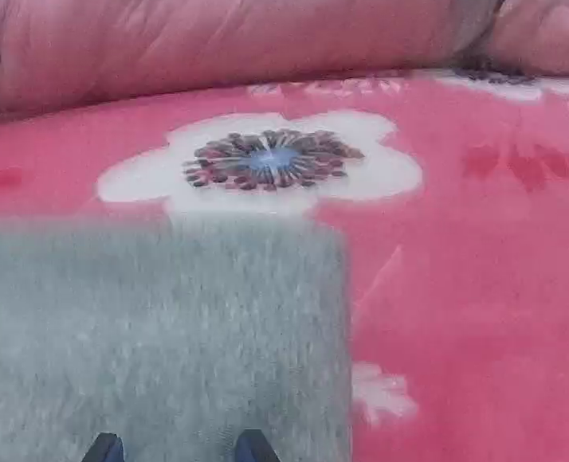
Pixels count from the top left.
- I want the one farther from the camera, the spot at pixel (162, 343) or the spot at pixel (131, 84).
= spot at pixel (131, 84)
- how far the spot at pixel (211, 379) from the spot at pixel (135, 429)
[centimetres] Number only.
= 2.6
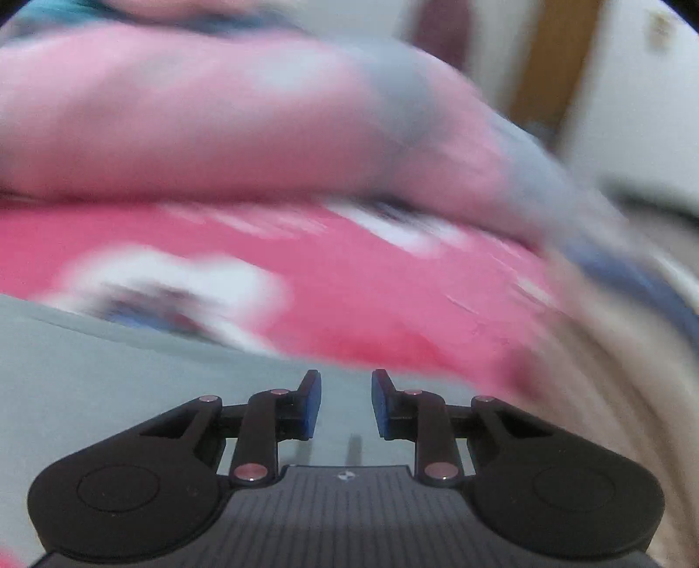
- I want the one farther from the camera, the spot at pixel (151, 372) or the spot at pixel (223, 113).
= spot at pixel (223, 113)
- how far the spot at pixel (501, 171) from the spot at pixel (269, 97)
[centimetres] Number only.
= 38.7
